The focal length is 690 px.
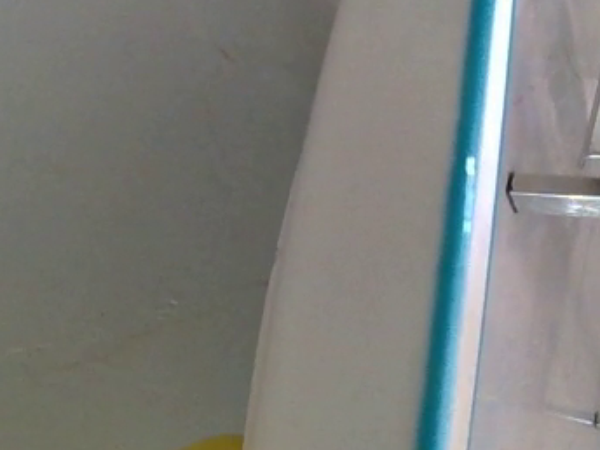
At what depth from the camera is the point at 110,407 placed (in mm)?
103

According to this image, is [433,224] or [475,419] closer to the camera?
[433,224]

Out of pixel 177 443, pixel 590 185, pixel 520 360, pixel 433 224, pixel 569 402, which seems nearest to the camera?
pixel 433 224

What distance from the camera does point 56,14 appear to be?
0.291 feet

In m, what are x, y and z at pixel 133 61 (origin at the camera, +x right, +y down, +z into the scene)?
(-0.025, -0.024, 0.101)

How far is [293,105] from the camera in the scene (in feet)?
0.46

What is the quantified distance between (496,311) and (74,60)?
9.32 inches

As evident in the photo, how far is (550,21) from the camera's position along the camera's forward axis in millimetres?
329

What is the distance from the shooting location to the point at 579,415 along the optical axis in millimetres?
503

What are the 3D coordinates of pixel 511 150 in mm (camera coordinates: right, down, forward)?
(89, -31, 290)

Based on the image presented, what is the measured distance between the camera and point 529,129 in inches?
12.23

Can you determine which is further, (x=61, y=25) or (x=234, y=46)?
(x=234, y=46)

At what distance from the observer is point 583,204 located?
282mm

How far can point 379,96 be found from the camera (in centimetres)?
6.4

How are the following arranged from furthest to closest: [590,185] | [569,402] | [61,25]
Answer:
[569,402]
[590,185]
[61,25]

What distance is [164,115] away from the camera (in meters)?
0.11

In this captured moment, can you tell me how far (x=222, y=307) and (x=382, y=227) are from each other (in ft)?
0.23

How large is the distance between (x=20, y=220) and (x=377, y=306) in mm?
52

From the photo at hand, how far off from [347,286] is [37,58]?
0.179ft

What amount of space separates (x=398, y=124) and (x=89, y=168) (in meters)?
0.05

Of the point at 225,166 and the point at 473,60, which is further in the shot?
the point at 225,166

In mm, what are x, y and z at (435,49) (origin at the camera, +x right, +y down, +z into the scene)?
(12, -16, 63)

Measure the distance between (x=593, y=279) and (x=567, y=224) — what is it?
4.82 inches
